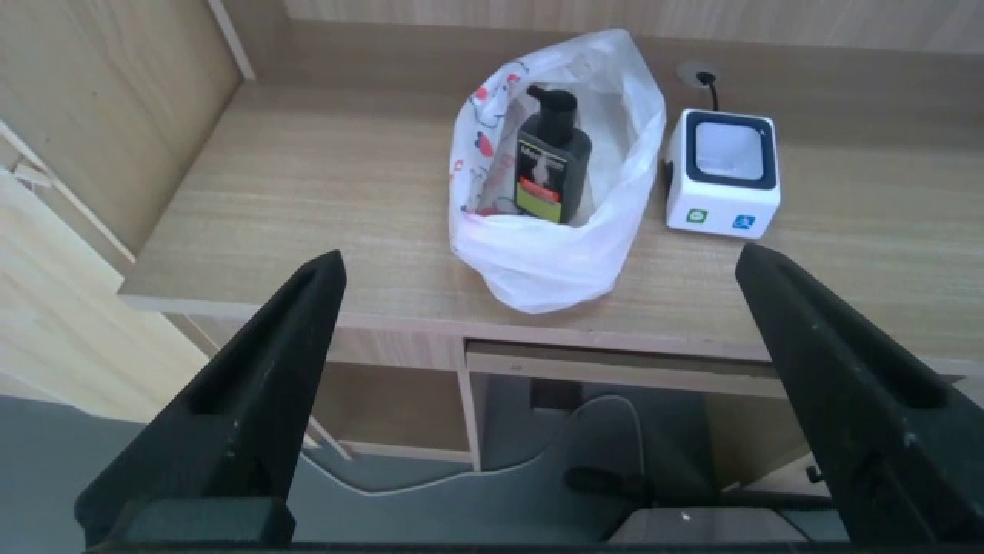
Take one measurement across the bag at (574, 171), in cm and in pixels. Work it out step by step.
Real span ≈ 18.8 cm
Edges: (452, 149), (652, 185)
Apparent span = √((652 − 452)² + (185 − 149)²) = 203 px
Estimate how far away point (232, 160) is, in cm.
56.7
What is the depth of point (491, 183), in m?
0.538
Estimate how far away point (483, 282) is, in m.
0.477
